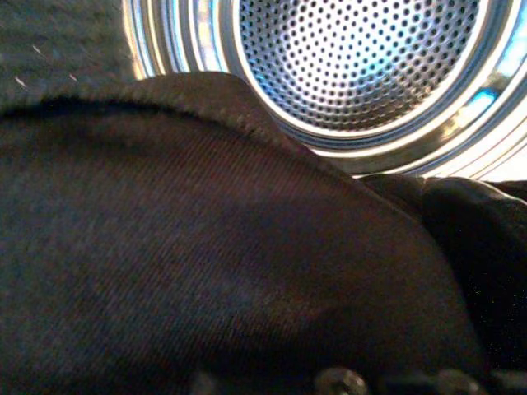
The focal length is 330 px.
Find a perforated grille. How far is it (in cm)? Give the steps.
Location: (350, 65)
Edges: (249, 65), (454, 65)
Size in pixels = 454 - 249 = 205 px
Physical size ~ 27.2 cm
Depth = focal length * physical size / size in pixels = 330 * 27.2 / 205 = 43.8 cm
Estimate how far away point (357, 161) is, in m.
0.468
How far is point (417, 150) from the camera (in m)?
0.436
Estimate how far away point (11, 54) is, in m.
0.305
